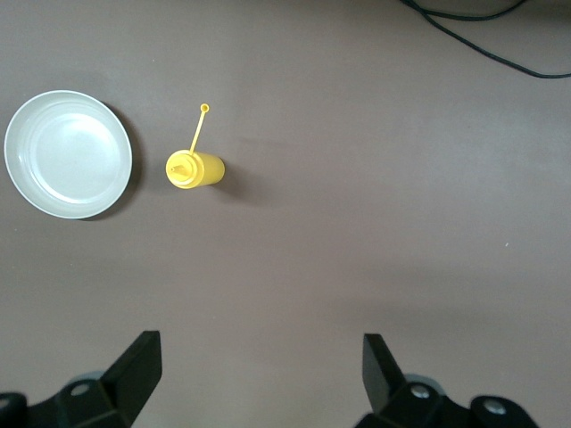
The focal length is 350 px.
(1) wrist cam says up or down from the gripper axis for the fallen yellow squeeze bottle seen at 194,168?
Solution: up
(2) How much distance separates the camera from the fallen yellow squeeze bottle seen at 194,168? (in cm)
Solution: 41.4
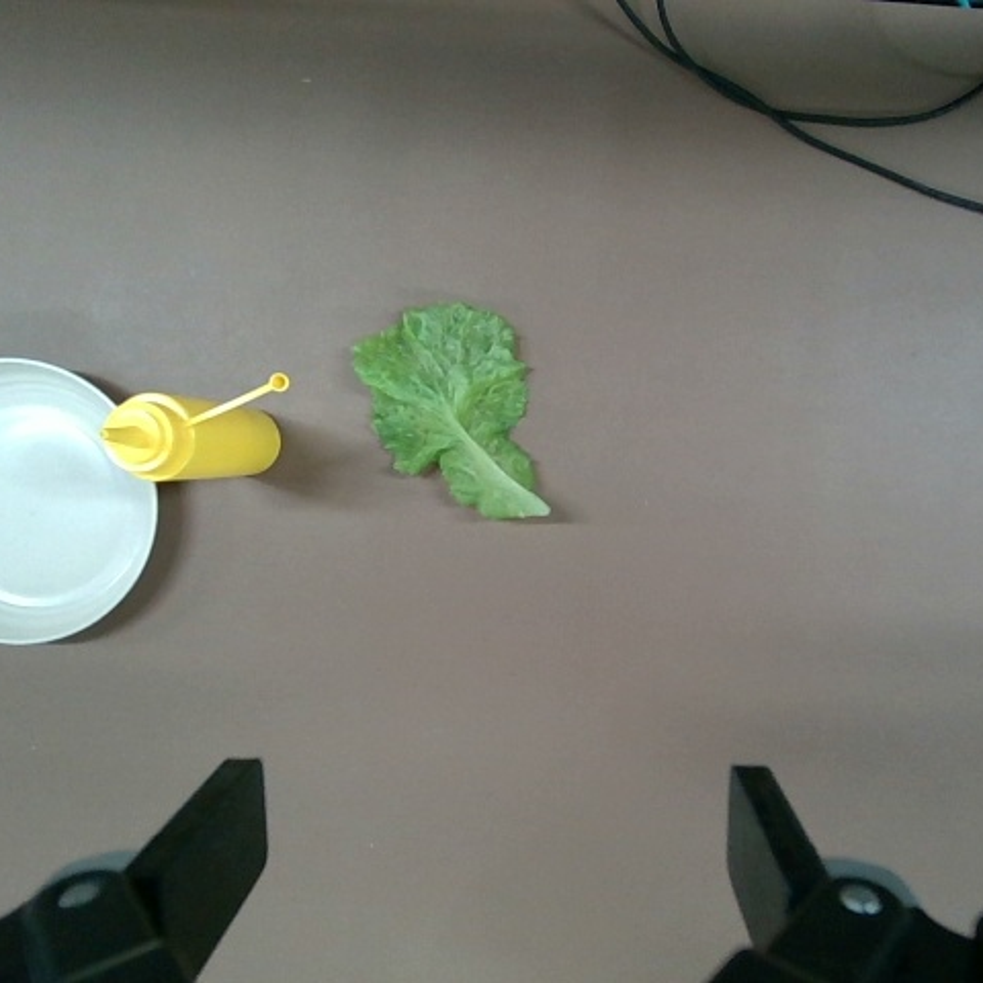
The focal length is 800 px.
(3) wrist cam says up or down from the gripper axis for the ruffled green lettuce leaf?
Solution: up
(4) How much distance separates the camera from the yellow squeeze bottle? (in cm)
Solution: 43.7
